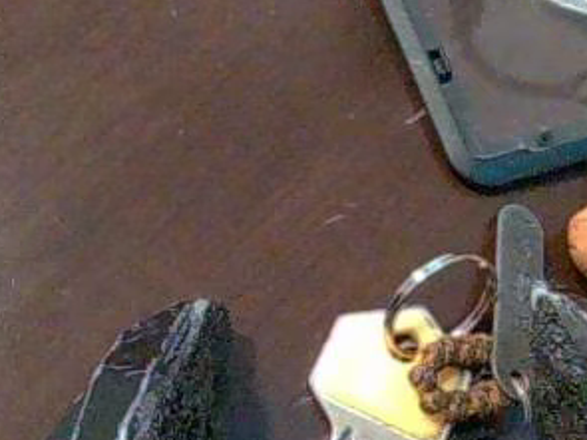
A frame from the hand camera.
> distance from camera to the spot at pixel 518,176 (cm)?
Approx. 13.8 cm
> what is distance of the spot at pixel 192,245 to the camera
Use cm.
Approx. 12.9 cm
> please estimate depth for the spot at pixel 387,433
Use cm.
Approx. 11.6 cm
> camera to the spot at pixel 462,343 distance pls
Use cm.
Approx. 12.0 cm
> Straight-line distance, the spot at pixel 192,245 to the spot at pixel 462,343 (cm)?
Approx. 4.4 cm
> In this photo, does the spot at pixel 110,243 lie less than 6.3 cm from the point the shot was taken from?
No
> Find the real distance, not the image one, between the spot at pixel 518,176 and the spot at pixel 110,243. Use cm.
Approx. 6.9 cm
